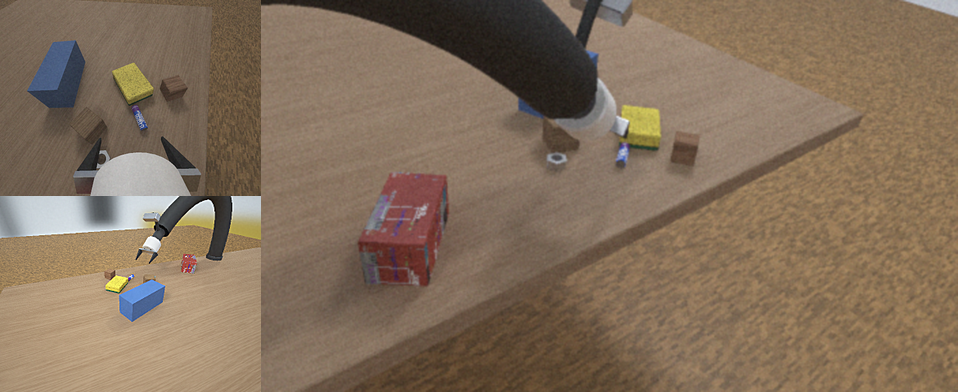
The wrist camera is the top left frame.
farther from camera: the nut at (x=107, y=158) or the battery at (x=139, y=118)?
the battery
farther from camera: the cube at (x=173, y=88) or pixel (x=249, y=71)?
pixel (x=249, y=71)
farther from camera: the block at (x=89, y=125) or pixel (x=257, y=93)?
pixel (x=257, y=93)
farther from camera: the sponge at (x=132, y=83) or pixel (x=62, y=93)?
the sponge at (x=132, y=83)
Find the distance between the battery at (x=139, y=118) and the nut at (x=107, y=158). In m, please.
0.088 m
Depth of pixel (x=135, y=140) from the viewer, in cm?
22.4 cm
